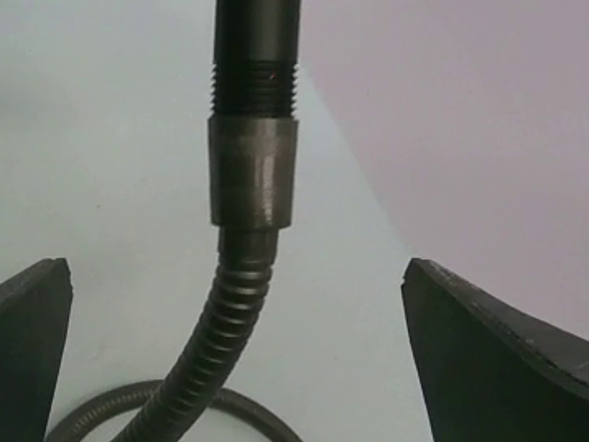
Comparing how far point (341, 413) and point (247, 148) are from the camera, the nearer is point (247, 148).
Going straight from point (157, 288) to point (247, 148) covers 11.3 inches.
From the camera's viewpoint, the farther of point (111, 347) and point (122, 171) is point (122, 171).
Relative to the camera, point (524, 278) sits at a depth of 26.1 inches.
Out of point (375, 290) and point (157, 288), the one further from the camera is point (375, 290).
